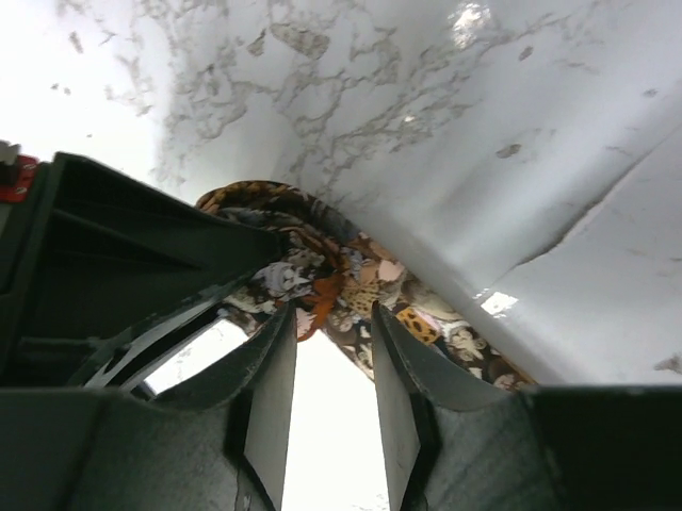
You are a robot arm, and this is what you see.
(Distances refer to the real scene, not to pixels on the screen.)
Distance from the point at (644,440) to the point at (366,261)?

about 13.4 cm

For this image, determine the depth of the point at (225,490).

about 6.5 cm

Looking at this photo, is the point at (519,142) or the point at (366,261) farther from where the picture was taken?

the point at (366,261)

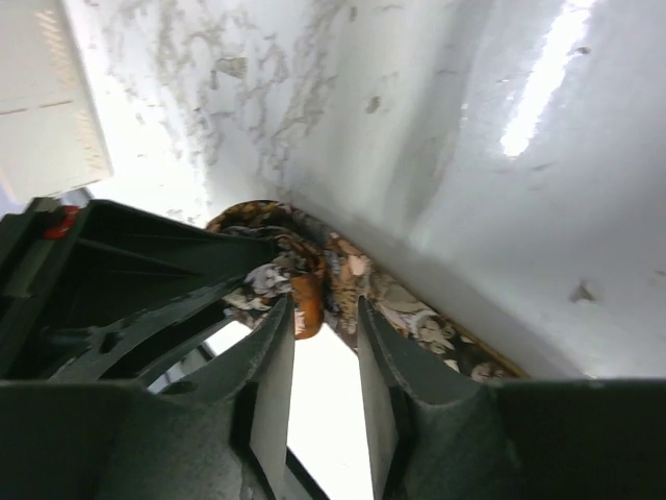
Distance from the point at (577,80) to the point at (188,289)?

about 14.5 cm

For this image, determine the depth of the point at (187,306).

about 16.4 cm

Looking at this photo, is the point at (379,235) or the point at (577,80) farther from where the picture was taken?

the point at (379,235)

